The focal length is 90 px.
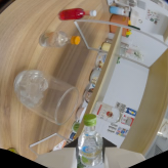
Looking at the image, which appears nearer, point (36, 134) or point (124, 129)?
point (36, 134)

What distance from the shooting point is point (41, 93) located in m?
0.111

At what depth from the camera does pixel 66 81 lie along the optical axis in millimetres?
360

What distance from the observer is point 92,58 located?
0.554 meters

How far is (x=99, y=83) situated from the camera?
0.609 ft

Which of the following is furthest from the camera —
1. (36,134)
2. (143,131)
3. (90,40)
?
(90,40)

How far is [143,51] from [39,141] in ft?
5.561

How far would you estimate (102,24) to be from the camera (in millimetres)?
489

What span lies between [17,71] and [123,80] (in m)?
2.021

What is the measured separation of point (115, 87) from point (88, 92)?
1.481m

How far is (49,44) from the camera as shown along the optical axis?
0.171m

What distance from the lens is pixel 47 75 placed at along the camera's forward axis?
0.455 feet

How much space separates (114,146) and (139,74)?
2.157m

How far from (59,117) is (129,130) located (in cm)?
31.1

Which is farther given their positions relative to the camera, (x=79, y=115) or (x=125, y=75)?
(x=125, y=75)

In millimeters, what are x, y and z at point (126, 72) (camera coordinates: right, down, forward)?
(973, -297, 1900)

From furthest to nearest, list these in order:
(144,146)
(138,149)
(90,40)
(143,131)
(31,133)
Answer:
(90,40)
(31,133)
(143,131)
(138,149)
(144,146)

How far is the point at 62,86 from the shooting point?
117 millimetres

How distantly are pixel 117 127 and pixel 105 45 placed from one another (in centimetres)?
178.5

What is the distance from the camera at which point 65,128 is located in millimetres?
506

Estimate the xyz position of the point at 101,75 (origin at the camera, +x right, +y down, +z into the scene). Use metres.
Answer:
(0.038, -0.019, 0.188)

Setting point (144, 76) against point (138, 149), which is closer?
point (138, 149)

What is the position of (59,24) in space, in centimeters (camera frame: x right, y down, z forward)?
(-7.0, -17.6, 20.7)
